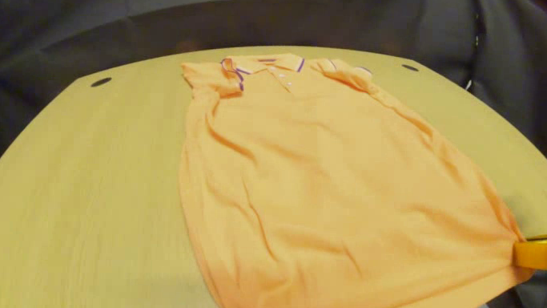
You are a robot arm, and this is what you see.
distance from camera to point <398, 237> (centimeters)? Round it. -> 20 centimeters
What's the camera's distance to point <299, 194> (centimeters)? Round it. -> 24 centimeters
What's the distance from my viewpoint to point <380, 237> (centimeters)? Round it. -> 20 centimeters
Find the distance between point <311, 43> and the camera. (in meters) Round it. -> 0.78 meters
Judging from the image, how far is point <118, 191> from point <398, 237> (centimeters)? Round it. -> 29 centimeters
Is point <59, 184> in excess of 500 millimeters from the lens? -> no
